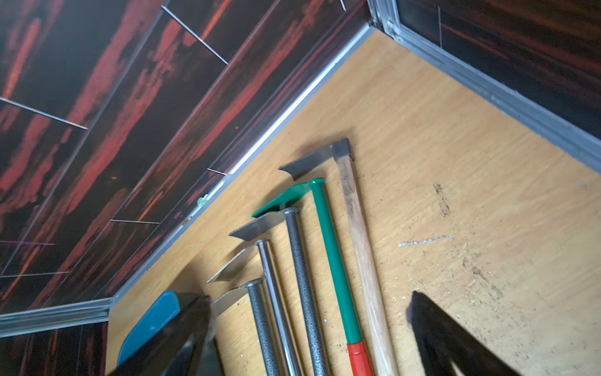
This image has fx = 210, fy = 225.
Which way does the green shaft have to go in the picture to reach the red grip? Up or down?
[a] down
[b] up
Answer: a
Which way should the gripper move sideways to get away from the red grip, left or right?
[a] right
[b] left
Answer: b
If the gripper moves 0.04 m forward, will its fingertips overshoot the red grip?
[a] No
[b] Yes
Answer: a
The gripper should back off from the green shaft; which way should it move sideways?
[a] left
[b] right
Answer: a
